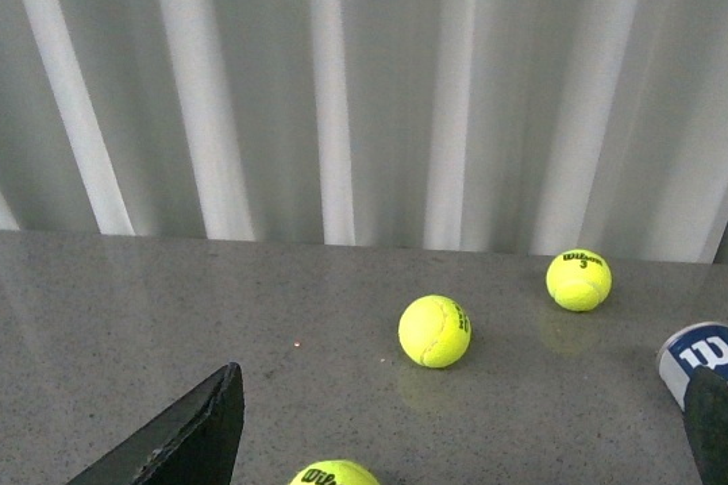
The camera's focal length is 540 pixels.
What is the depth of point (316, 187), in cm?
69.1
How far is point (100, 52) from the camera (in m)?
0.586
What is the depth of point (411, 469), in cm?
41.0
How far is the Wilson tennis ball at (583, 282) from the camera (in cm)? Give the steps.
Real span: about 6.7 cm
Edge pixels: (550, 265), (607, 294)
Apparent span = sqrt((607 - 550)^2 + (294 - 265)^2) = 64 px
Distance = focal length * real span / apparent span = 540 * 6.7 / 64 = 56.5 cm
